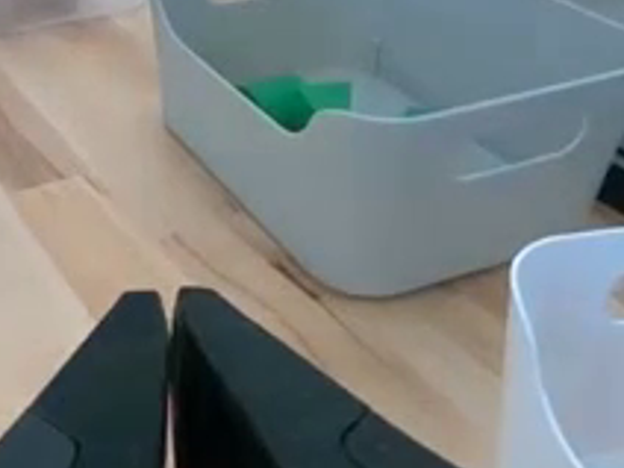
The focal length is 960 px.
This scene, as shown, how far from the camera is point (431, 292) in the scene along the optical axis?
39.0cm

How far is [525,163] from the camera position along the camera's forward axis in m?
0.38

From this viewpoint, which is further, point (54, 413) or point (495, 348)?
point (495, 348)

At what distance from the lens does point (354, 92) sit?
52.2 centimetres

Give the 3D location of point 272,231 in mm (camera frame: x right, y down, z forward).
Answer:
(-17, -1, 395)

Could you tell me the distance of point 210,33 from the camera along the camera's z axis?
485mm

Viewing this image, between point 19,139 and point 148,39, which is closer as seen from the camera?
point 19,139

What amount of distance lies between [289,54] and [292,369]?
17.69 inches

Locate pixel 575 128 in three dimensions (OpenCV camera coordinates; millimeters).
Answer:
(95, -40, 385)

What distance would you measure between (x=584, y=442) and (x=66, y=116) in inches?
11.47

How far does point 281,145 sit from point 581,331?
0.402 feet

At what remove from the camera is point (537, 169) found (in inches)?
14.94

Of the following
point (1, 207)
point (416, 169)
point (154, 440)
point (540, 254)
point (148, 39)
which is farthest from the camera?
point (148, 39)

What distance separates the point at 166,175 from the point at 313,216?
4.18 inches

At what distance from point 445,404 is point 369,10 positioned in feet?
0.83

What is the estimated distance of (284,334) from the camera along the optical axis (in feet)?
1.18

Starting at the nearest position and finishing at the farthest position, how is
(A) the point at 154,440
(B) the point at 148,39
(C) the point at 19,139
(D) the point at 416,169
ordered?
(A) the point at 154,440
(D) the point at 416,169
(C) the point at 19,139
(B) the point at 148,39

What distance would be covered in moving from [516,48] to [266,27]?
12.8 cm

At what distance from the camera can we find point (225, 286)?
0.38 metres

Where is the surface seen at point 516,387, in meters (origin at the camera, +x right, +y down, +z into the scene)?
(0.049, 0.038, 0.262)

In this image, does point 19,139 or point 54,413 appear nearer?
point 54,413

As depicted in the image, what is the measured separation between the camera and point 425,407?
0.34 metres

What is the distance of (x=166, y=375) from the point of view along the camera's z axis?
3.40 inches
